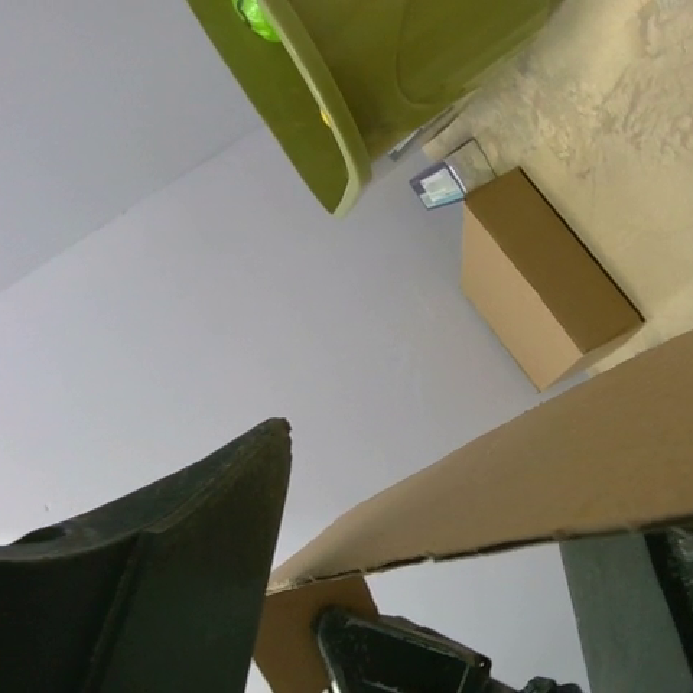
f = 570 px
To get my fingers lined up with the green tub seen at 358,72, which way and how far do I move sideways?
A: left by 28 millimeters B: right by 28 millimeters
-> A
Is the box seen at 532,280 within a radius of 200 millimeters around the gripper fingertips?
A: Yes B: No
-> B
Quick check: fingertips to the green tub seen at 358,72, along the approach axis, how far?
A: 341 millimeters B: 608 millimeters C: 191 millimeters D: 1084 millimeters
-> C
